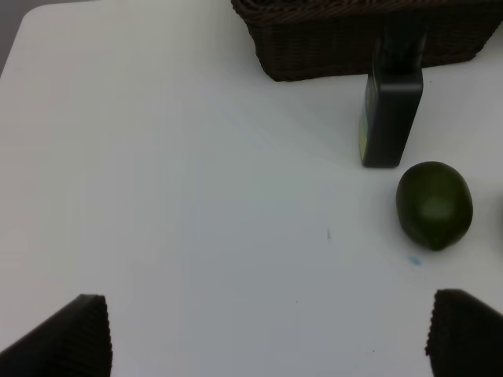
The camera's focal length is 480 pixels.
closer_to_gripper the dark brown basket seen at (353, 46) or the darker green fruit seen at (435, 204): the darker green fruit
